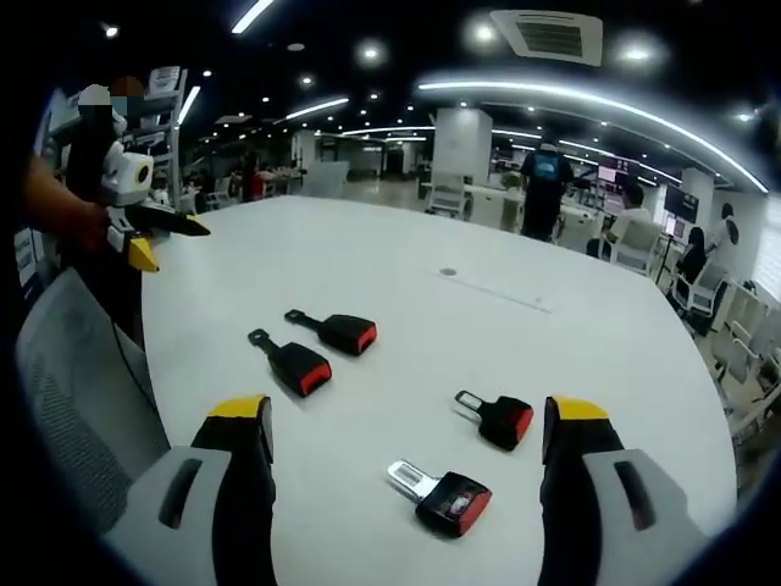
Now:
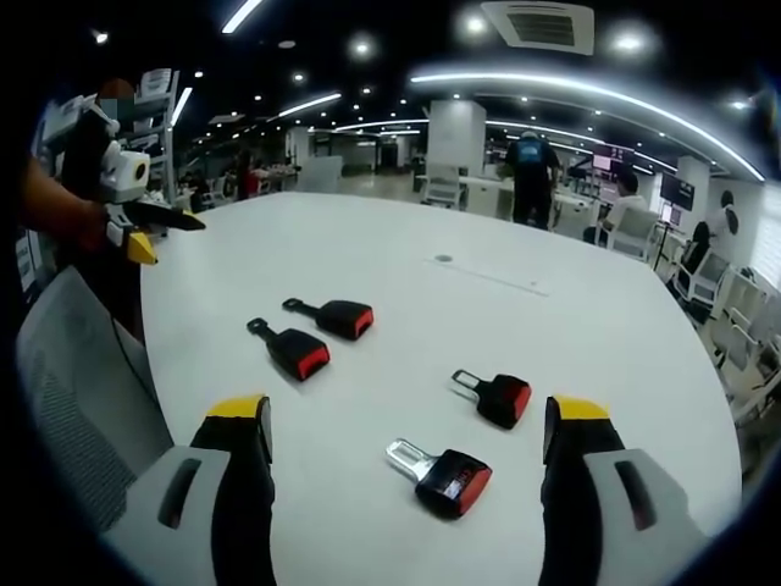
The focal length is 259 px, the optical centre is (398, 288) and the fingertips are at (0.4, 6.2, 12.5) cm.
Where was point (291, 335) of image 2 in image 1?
[292, 349]
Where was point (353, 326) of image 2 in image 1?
[356, 342]
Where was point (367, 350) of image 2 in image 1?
[370, 367]
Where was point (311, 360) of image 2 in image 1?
[313, 376]
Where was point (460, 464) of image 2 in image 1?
[461, 486]
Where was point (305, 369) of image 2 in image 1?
[307, 385]
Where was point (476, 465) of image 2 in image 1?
[476, 488]
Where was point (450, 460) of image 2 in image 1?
[451, 482]
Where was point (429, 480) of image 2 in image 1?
[429, 500]
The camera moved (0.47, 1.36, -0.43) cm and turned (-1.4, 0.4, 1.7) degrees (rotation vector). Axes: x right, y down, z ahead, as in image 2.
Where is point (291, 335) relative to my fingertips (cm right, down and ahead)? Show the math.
Same point in image 1: (292, 349)
Lens distortion: too large to triangulate
Estimated depth ~ 29.5 cm
Right of the camera ~ -13.2 cm
Down from the camera ~ 5.7 cm
Offset = (right, down, depth) - fingertips = (-13.2, 5.7, 29.5) - (0.4, 6.2, 12.5) = (-13.6, -0.5, 17.0) cm
Is that point where the fingertips would close? no
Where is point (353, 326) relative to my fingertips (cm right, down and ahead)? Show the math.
Same point in image 1: (356, 342)
Lens distortion: small
Corrected for the turn = (356, 342) rotated by (1.4, -0.4, -1.7) degrees = (356, 337)
Shift in y = 337 - 326 = 11 px
Pixels from centre = 337 - 288 = 49 px
Depth = (focal length * move down - pixels from centre * move ahead) / shift = (259 * 1.36 - 49 * (-0.43)) / 11 = (352.24 - (-21.07)) / 11 = 373.31 / 11 = 33.9 cm
Right of the camera = (x - centre x) * depth / focal length = (353 - 398) * 33.9 / 259 = -5.9 cm
Down from the camera = (y - centre y) * depth / focal length = (326 - 288) * 33.9 / 259 = 5.0 cm
Offset = (right, down, depth) - fingertips = (-5.9, 5.0, 33.9) - (0.4, 6.2, 12.5) = (-6.3, -1.2, 21.4) cm
Is that point where the fingertips would close? no
